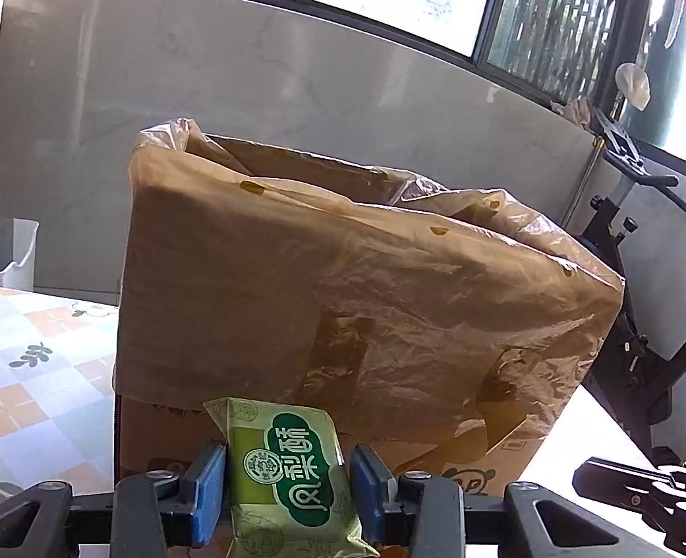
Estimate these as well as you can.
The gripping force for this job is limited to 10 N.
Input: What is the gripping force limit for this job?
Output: The gripping force limit is 10 N.
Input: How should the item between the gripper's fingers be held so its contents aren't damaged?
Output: Gently, without squeezing hard
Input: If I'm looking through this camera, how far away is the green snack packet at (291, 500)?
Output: The green snack packet at (291, 500) sits about 12.6 centimetres away.
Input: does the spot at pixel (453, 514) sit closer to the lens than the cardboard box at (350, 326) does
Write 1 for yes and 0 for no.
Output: 1
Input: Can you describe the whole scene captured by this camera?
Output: A gripper with blue pads holds a green packet with Chinese lettering in front of a cardboard box lined with a translucent plastic bag. A checked surface with a leaf pattern is on the left, and an exercise bike stands on the right. Behind them are a grey wall and windows.
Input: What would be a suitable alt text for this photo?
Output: A gripper holds a small packet in front of a plastic-lined box in a room with windows.
